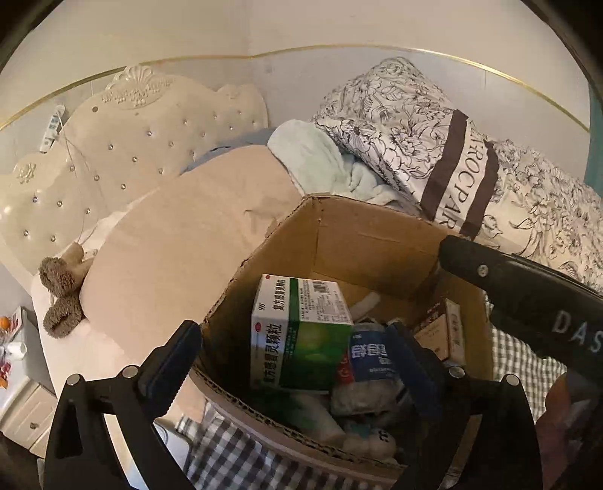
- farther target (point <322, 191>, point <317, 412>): Point <322, 191>
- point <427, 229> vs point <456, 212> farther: Point <456, 212>
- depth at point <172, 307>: 24.7 cm
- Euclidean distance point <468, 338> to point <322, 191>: 36.5 cm
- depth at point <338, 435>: 15.9 cm
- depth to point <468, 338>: 16.8 cm
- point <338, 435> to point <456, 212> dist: 39.7 cm
